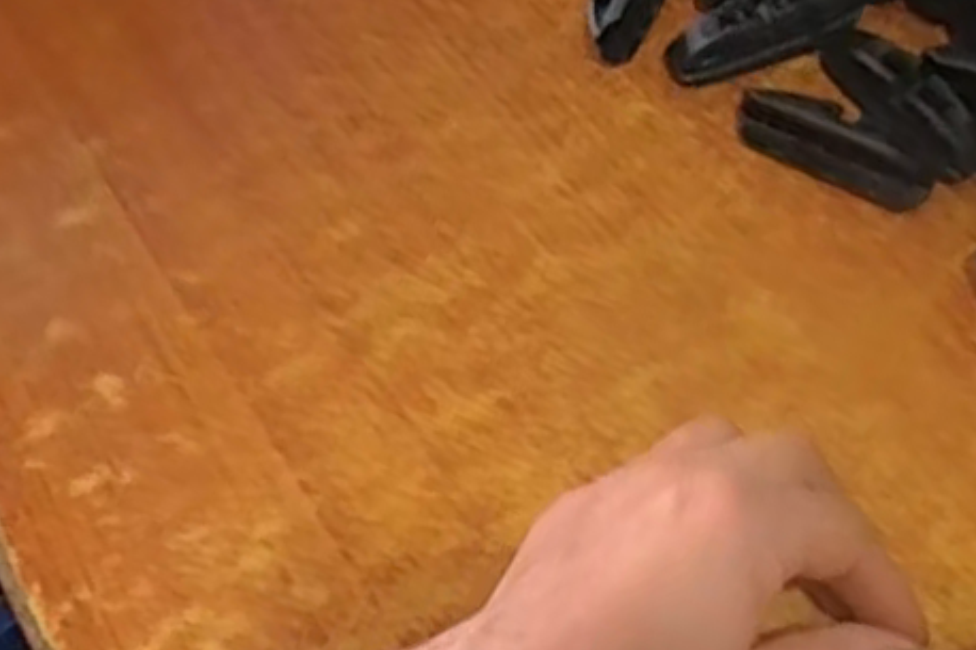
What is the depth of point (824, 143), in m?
0.439
